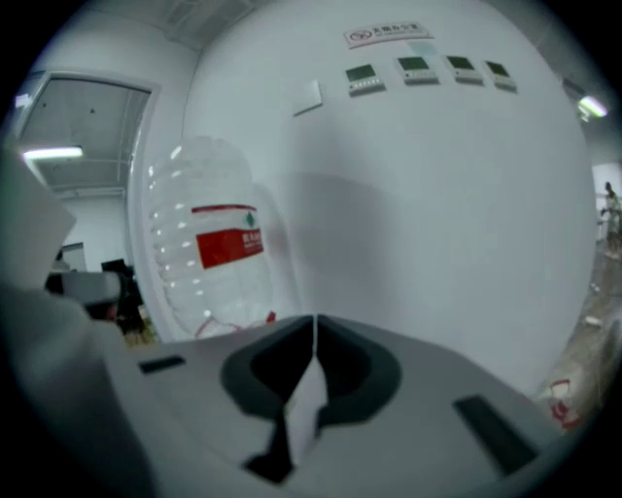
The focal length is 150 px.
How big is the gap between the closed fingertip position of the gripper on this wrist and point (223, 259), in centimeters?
18.2

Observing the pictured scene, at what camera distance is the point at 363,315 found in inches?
12.21

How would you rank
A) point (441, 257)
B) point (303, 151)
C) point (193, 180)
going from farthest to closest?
1. point (303, 151)
2. point (441, 257)
3. point (193, 180)

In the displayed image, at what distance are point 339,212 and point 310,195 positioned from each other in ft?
0.264

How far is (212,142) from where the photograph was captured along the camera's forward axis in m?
0.210

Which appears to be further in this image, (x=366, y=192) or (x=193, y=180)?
(x=366, y=192)

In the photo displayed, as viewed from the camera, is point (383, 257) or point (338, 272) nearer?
point (383, 257)

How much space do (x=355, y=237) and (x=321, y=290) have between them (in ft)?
0.499

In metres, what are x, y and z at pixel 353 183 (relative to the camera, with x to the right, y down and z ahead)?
(0.084, -0.131, 0.278)

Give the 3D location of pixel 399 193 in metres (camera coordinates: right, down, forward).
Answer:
(0.165, -0.103, 0.243)

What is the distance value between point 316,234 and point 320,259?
5.7 centimetres

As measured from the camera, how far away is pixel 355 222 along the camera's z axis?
0.290 metres

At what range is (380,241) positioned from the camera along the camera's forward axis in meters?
0.274

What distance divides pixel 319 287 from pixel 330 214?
0.176 m

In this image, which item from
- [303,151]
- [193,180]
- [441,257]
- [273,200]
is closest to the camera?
[193,180]

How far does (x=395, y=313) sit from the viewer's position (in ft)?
0.911

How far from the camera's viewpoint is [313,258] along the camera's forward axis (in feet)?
1.133

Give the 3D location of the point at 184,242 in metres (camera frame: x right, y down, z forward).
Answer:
(-0.199, -0.008, 0.186)

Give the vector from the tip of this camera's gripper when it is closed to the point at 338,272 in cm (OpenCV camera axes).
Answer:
(6.7, 0.4, 21.7)

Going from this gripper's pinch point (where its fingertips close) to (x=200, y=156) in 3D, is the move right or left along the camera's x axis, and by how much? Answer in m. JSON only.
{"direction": "left", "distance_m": 0.186}

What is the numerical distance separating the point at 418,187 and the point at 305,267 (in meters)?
0.299

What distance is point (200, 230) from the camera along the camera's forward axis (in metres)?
0.195

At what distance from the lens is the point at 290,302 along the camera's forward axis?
15.73 inches

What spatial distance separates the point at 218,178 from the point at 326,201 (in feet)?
0.711

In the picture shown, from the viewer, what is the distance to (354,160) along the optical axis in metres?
0.268

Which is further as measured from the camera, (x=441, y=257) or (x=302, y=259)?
(x=302, y=259)

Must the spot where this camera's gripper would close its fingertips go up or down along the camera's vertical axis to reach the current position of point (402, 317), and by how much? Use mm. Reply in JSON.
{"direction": "down", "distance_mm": 99}
